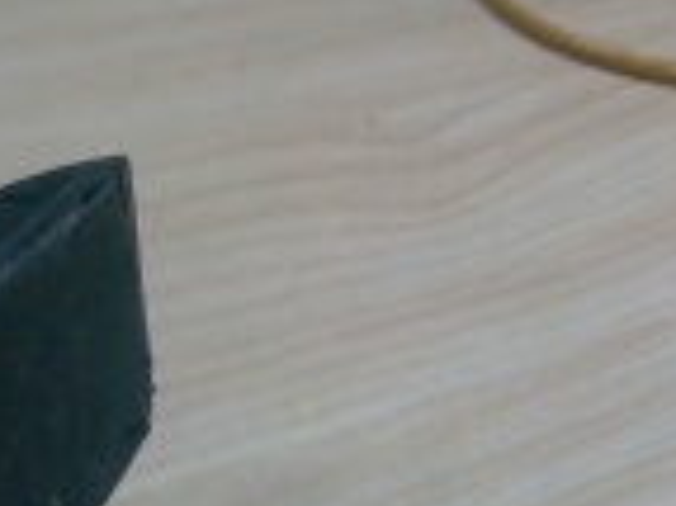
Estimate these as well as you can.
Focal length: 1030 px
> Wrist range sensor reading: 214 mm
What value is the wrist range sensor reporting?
214 mm
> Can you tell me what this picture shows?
It is a blurry close-up of a pale, wood-grained surface, with a dark, angular object at the left edge and a thin, curved yellowish-brown piece in the top right corner.
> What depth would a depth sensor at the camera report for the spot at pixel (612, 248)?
20.0 cm
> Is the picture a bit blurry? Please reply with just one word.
Yes
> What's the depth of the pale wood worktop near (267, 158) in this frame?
23.6 cm
